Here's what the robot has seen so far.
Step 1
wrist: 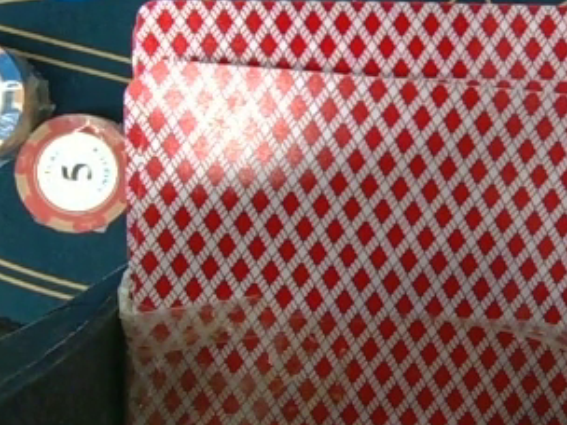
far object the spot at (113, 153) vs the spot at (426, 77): the spot at (113, 153)
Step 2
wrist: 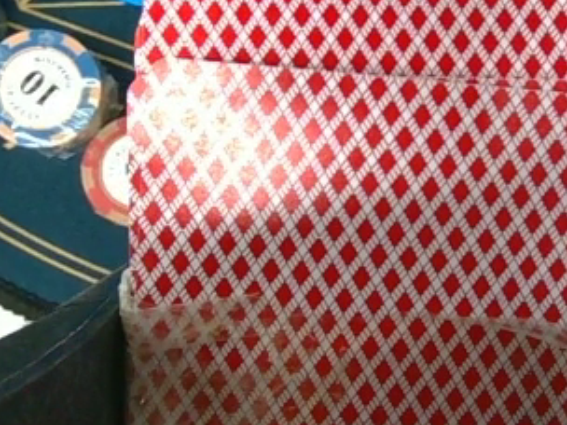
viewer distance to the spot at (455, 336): 9.8 centimeters
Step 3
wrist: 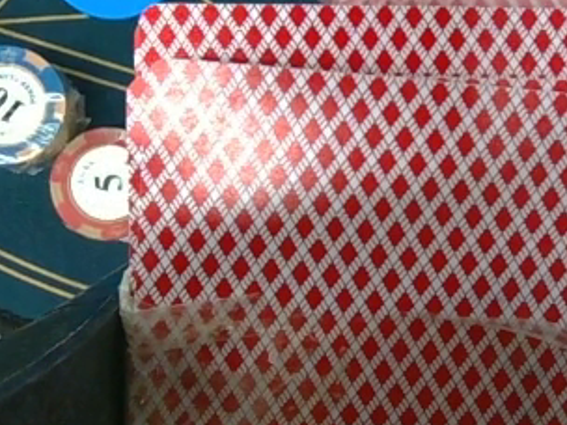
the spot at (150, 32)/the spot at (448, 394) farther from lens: the spot at (150, 32)
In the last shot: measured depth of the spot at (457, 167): 10.4 centimeters
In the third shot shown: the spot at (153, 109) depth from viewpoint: 10.6 centimeters
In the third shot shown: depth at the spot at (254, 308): 10.7 centimeters
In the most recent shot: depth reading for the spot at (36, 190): 30.9 centimeters
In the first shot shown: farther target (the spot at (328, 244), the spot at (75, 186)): the spot at (75, 186)
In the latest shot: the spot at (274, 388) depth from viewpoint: 8.5 centimeters
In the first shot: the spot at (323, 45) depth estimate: 10.7 centimeters
